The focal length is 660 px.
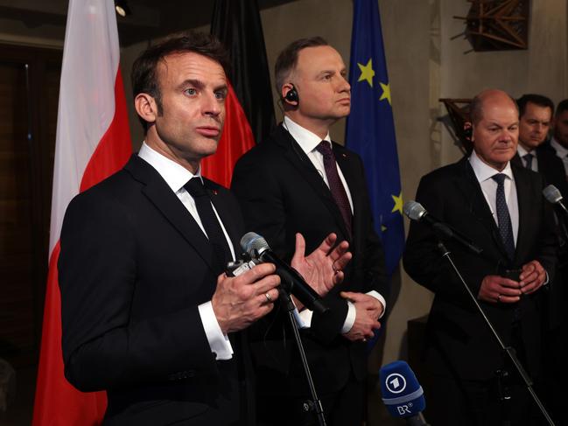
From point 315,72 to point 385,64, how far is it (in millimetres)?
1407

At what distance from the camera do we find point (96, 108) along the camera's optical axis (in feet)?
8.23

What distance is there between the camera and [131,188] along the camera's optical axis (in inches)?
58.9

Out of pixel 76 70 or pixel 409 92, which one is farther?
pixel 409 92

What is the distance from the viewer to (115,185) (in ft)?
4.90

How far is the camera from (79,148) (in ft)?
8.06

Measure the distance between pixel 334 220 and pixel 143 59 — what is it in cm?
94

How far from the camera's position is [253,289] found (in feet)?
4.23

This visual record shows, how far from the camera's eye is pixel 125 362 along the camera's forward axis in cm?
133

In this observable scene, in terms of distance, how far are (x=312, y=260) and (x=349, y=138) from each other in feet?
6.31

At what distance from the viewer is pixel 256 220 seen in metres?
2.27

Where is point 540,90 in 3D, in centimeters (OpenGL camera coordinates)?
(155, 74, -400)

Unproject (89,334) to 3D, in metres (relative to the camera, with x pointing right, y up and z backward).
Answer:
(-0.40, -0.25, -1.35)

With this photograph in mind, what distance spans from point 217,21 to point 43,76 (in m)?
2.92

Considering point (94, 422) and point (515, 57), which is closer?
point (94, 422)

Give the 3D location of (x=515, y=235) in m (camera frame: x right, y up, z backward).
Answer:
(0.95, -0.09, -2.71)

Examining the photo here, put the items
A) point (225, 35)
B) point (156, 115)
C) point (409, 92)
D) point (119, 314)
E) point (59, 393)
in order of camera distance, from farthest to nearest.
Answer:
point (409, 92) → point (225, 35) → point (59, 393) → point (156, 115) → point (119, 314)

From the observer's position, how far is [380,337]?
4.22m

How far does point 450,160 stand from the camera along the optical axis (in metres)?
4.10

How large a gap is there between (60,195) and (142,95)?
94cm

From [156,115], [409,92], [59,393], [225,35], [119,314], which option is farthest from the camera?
[409,92]

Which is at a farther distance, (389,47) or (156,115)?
(389,47)

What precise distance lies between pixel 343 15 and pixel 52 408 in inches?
122
